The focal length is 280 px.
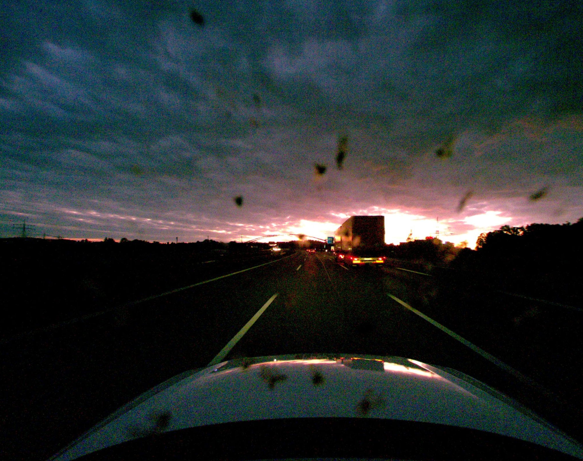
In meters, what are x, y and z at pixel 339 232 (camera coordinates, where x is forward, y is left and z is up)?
(30.41, -5.27, -0.20)

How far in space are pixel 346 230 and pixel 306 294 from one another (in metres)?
15.6

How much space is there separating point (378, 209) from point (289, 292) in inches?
489

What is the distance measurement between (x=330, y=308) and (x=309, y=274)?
958 centimetres

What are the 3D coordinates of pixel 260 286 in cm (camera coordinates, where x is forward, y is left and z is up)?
(1145, 124, -223)

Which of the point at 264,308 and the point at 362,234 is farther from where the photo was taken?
the point at 362,234

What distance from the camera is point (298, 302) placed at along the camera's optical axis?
778 centimetres

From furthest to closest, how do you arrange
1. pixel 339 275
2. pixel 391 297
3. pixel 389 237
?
pixel 389 237 → pixel 339 275 → pixel 391 297

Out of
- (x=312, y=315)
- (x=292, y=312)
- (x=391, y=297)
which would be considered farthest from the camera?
(x=391, y=297)

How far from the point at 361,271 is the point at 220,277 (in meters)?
8.36

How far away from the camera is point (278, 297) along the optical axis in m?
8.66

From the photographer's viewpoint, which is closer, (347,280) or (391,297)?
(391,297)

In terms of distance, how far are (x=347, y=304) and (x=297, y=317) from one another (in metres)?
1.89

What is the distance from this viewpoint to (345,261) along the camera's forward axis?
85.2 feet

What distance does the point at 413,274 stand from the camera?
575 inches

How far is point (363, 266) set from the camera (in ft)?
70.1

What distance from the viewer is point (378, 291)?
925 cm

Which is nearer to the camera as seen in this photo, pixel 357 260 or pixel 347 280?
pixel 347 280

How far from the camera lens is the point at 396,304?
7.03 m

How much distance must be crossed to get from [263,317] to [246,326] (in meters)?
0.72

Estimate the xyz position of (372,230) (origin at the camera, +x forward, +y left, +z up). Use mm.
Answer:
(19762, -5793, 34)

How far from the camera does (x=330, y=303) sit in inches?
295

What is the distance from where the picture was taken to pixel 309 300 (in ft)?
26.2
